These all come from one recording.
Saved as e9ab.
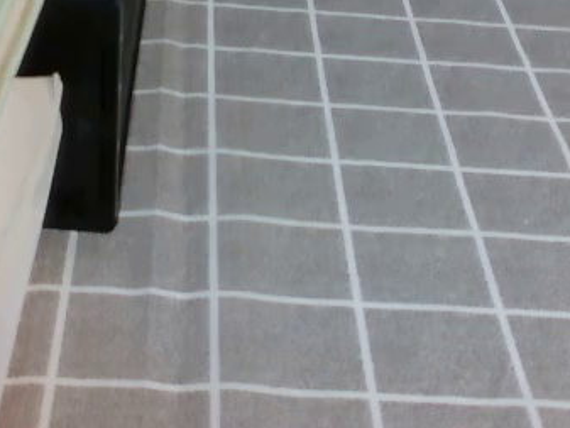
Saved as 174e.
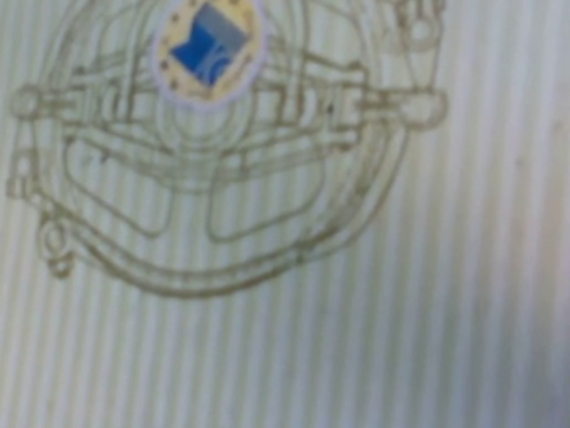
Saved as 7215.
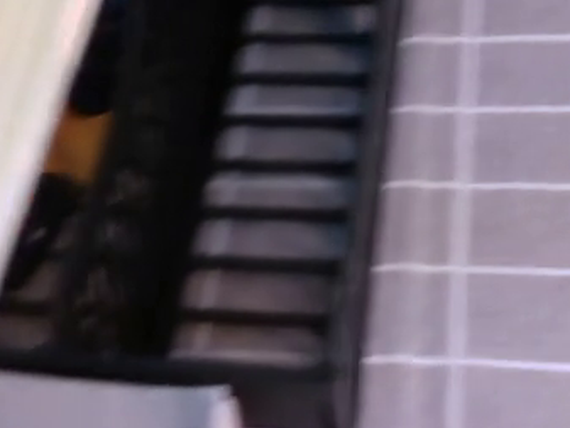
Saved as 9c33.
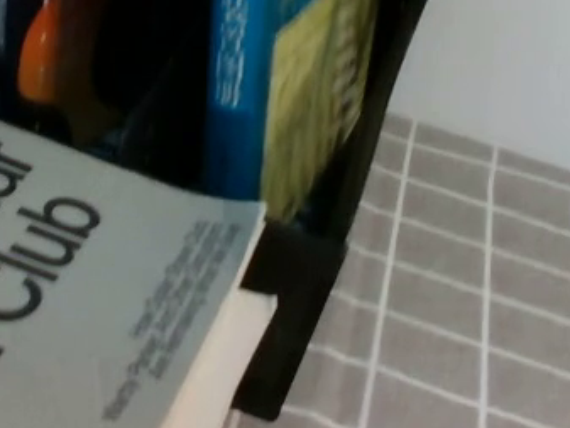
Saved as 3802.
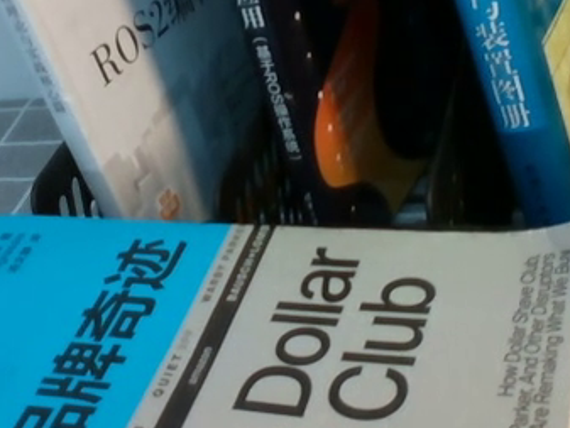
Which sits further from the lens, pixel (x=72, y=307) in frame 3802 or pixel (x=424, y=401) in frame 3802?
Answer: Pixel (x=72, y=307) in frame 3802
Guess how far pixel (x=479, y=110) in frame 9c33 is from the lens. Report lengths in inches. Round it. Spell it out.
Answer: Twenty-four inches
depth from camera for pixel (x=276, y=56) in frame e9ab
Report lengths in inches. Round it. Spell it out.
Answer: Eighteen inches
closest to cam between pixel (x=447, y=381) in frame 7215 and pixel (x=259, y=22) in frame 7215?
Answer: Pixel (x=447, y=381) in frame 7215
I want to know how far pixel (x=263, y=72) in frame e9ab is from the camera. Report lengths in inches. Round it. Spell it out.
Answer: Eighteen inches
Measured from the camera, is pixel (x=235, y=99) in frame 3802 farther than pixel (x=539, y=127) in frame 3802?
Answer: Yes
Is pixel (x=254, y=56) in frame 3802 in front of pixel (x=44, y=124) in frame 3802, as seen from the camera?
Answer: Yes
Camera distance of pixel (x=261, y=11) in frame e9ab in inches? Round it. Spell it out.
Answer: Nineteen inches
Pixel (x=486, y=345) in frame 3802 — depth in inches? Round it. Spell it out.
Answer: Twelve inches
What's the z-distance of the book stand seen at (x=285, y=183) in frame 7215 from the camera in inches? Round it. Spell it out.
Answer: Seventeen inches
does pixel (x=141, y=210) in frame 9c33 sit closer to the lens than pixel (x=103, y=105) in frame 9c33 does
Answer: Yes
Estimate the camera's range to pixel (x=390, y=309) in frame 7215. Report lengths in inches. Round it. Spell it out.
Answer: Sixteen inches
